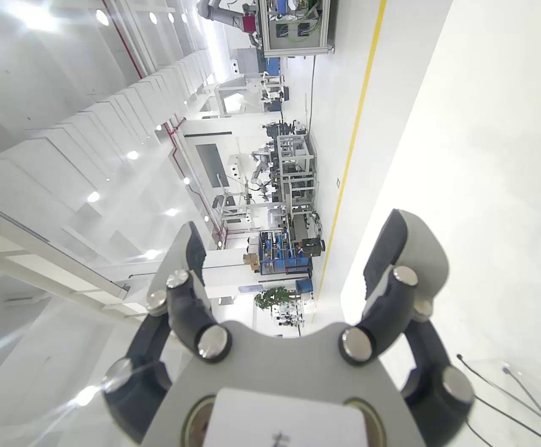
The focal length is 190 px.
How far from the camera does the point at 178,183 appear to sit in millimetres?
6260

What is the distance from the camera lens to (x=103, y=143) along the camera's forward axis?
393.5 centimetres

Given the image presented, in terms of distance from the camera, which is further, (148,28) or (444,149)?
(148,28)

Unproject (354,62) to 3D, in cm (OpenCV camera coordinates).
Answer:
(68.9, -147.7, 190.5)

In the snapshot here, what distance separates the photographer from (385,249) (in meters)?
0.092

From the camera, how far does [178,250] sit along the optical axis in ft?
0.315

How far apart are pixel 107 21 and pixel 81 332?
268.68 inches

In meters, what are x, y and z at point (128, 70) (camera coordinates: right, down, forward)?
(-3.927, -3.440, 4.670)

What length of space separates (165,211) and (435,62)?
22.995 ft

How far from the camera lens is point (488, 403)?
21.9 centimetres

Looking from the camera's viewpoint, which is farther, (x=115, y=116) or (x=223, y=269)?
(x=223, y=269)

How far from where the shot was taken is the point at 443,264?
0.078m

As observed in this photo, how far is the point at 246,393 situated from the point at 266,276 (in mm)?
5682

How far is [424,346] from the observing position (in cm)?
6.9

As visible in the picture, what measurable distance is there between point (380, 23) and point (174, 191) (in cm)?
652.9

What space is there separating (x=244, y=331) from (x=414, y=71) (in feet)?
5.292

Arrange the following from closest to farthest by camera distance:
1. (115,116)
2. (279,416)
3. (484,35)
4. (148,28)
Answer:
(279,416)
(484,35)
(115,116)
(148,28)

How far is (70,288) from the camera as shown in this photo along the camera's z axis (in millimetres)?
4230

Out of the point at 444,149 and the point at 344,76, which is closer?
the point at 444,149

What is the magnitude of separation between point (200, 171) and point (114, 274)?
380.6 cm

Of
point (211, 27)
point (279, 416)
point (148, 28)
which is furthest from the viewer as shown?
point (211, 27)

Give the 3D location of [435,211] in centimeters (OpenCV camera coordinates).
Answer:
(21.9, 0.3, 27.5)

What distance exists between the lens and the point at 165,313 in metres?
0.077
